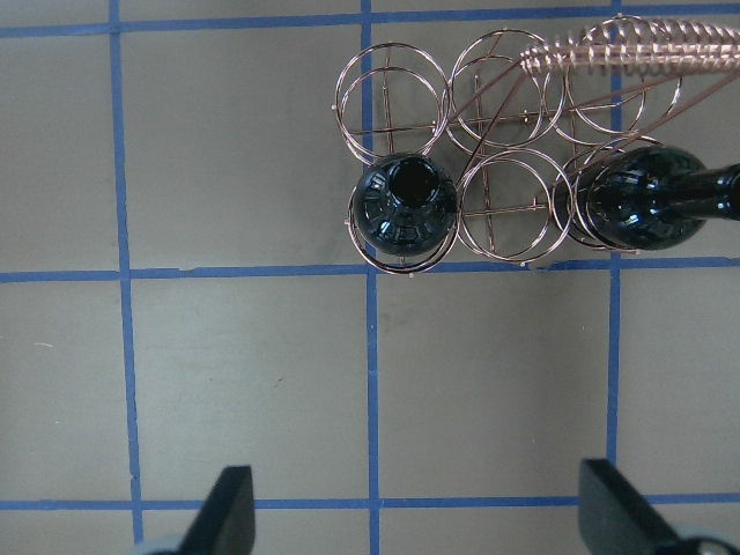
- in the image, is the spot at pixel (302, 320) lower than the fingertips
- No.
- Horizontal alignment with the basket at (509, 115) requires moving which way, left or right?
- Right, that's it.
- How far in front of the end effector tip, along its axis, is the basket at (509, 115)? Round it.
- Around 0.37 m forward.
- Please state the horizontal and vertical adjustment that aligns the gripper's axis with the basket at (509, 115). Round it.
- Go 0.12 m right and 0.18 m up.
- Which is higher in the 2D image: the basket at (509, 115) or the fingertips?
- In the 2D image, the basket at (509, 115) appears higher than the fingertips.
